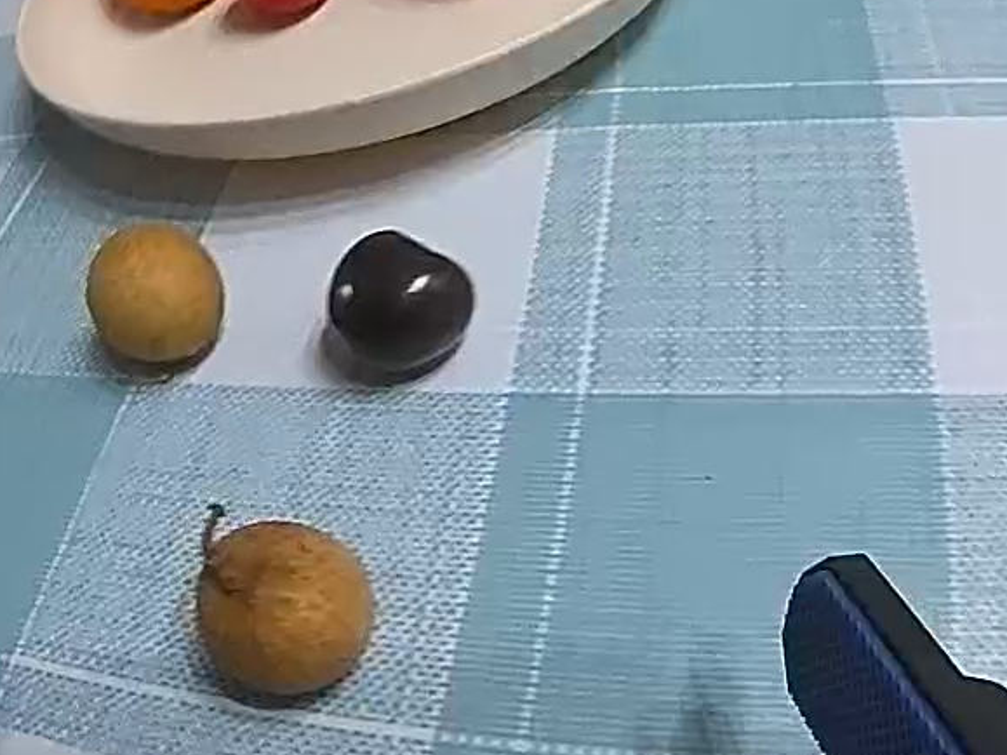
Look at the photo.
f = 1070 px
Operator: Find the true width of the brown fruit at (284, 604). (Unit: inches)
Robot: 1.1
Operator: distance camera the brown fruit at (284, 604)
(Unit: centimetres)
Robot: 15.0
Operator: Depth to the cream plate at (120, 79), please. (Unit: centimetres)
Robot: 30.4
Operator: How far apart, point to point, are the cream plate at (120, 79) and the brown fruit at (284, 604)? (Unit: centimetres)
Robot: 19.5
